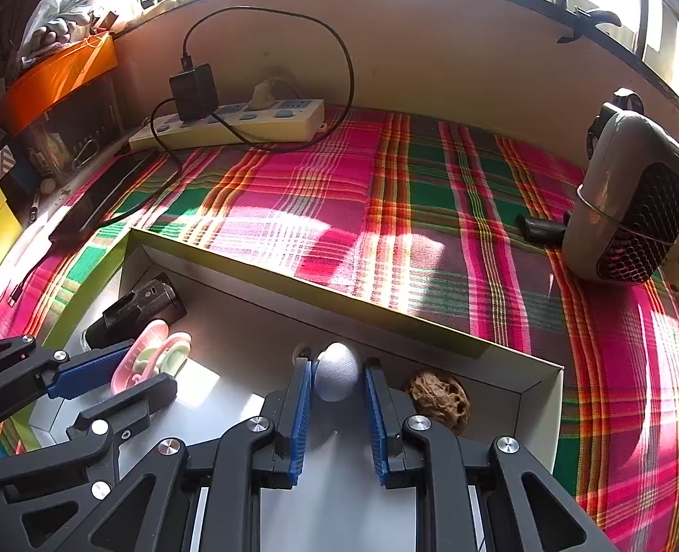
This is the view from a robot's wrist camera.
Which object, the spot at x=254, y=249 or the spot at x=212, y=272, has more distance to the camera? spot at x=254, y=249
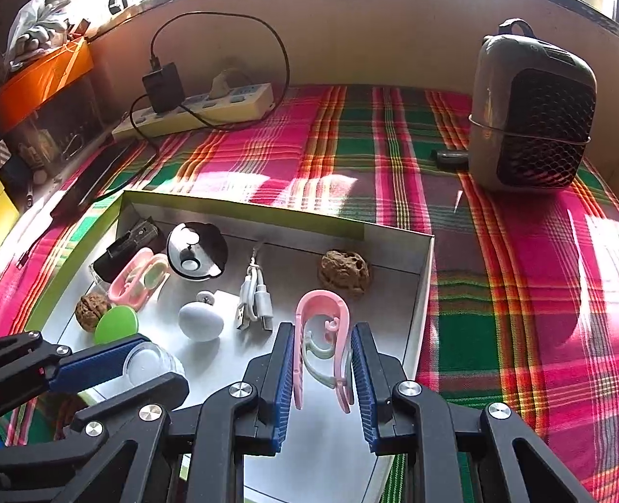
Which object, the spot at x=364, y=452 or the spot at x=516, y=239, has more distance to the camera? spot at x=516, y=239
